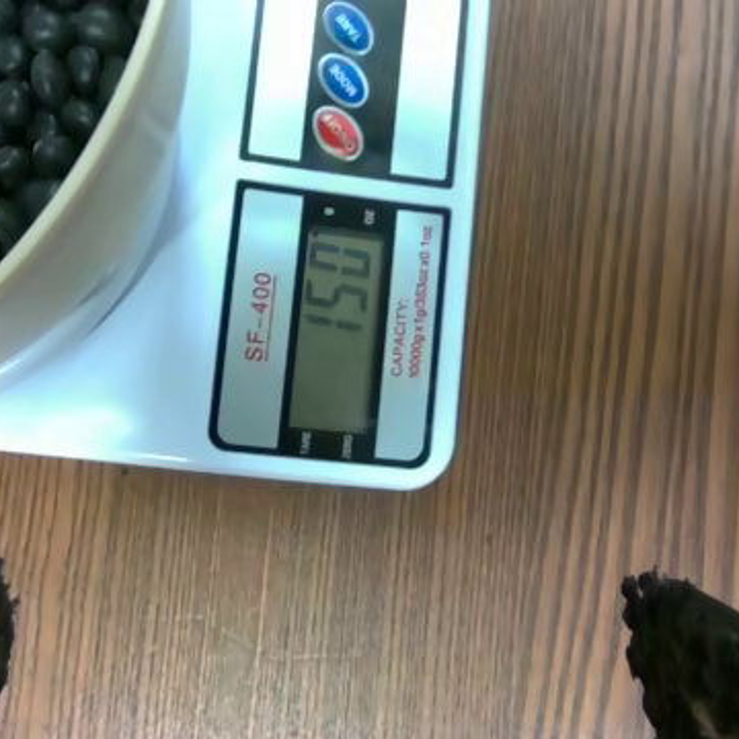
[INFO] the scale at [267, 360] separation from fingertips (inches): 3
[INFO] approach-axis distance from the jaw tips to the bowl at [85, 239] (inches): 1
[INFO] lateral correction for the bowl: left
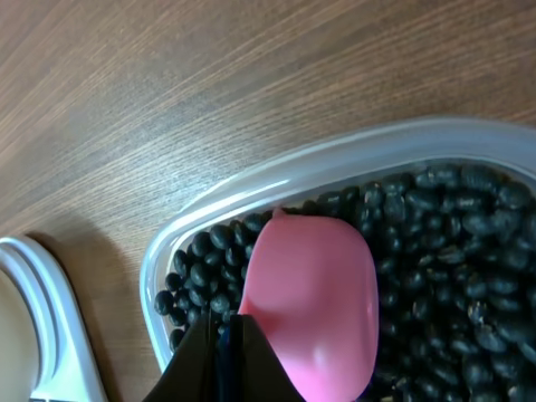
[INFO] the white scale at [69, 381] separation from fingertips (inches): 11
